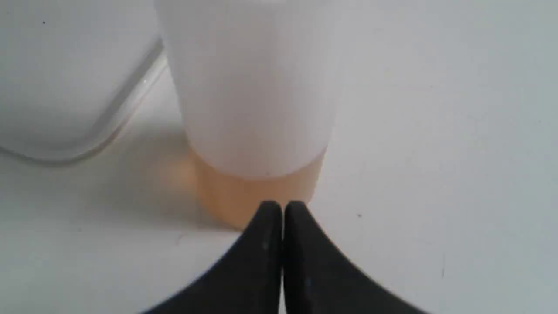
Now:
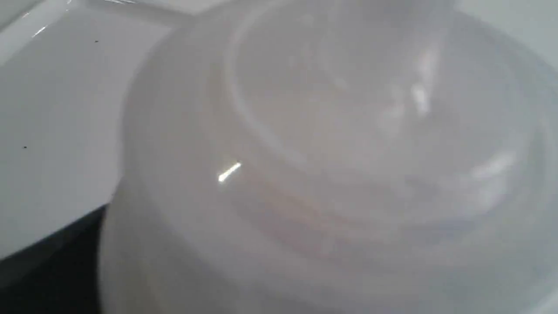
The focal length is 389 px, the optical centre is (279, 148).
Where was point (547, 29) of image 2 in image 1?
out of view
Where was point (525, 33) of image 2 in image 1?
out of view
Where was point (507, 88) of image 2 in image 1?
out of view
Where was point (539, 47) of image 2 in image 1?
out of view
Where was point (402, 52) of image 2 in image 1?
out of view
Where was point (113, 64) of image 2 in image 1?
out of view
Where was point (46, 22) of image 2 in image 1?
out of view
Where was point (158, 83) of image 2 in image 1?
out of view
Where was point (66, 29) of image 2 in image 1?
out of view
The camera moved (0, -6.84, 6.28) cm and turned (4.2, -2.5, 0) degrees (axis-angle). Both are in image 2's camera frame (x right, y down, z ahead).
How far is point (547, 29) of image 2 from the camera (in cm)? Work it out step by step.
In image 1: out of view, so can't triangulate
Depth by eye ≈ 34.6 cm
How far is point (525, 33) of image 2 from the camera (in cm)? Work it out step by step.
In image 1: out of view, so can't triangulate
Depth by eye ≈ 34.1 cm
